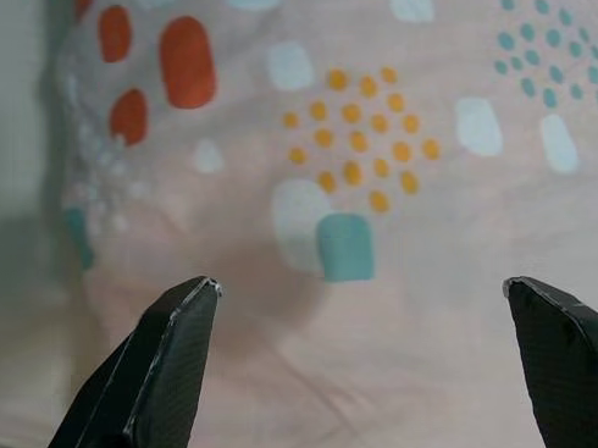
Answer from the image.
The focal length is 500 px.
[request] Compute the depth of the surface at x=348, y=419 in camera coordinates. (Unit: mm)
[reply] 197
[request] Checking: how far is the surface at x=280, y=100 from my camera right now? (Unit: mm)
[reply] 170
[request] Range to the surface at x=144, y=339? (Unit: mm)
[reply] 83
[request] Can you tell how far the surface at x=114, y=65 is from the camera? (Unit: mm)
[reply] 186
[request] Depth reading at the surface at x=580, y=108? (Unit: mm)
[reply] 192
